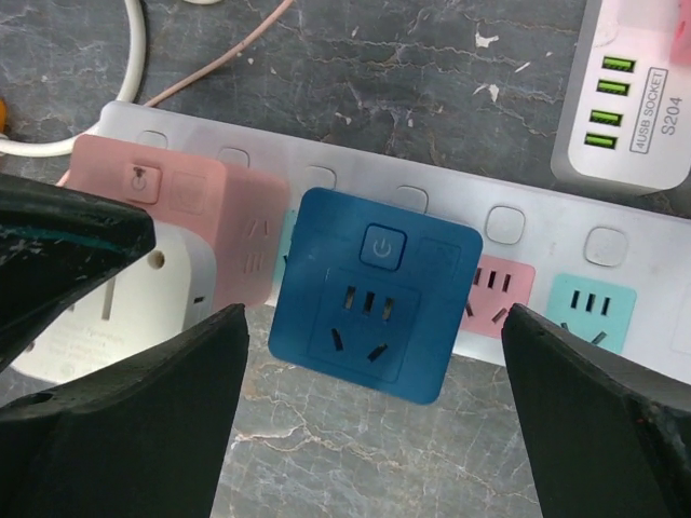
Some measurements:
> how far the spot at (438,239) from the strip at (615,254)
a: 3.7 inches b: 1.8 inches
a
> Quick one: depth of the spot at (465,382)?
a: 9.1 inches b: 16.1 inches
a
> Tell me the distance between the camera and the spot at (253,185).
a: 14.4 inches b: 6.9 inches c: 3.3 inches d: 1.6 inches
b
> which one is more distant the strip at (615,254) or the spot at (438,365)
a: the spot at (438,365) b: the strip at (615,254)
b
